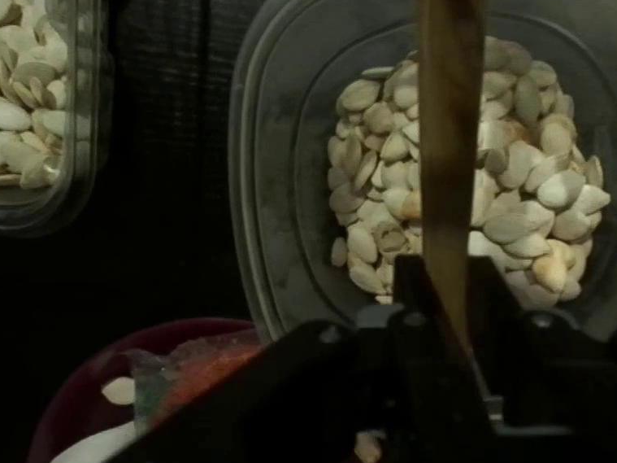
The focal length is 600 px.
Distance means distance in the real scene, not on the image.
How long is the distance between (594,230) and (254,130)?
0.483ft

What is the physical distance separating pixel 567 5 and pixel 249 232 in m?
0.136

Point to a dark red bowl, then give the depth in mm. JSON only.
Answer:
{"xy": [76, 395], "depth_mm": 294}

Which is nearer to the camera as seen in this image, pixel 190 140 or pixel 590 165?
pixel 590 165

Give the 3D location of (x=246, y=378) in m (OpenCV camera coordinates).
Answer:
(-0.011, 0.026, 0.107)

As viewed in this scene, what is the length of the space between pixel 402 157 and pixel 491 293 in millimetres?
117

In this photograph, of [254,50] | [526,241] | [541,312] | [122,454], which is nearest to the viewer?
[122,454]

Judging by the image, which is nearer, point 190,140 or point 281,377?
point 281,377

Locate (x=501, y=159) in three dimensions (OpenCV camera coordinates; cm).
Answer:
(7.8, -2.9, 23.8)

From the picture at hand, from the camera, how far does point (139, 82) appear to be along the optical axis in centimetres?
28.8

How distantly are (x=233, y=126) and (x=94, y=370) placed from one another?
0.526 ft

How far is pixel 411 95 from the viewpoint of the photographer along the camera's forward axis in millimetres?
248

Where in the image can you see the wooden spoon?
[450, 120]

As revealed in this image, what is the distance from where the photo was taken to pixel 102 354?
0.286 metres

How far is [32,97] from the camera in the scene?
0.845 feet

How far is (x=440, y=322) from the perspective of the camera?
131mm

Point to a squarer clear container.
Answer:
(88, 128)

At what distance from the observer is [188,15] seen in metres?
0.282

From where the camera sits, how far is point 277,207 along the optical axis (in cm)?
22.4

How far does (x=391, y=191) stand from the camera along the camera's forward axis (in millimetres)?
251
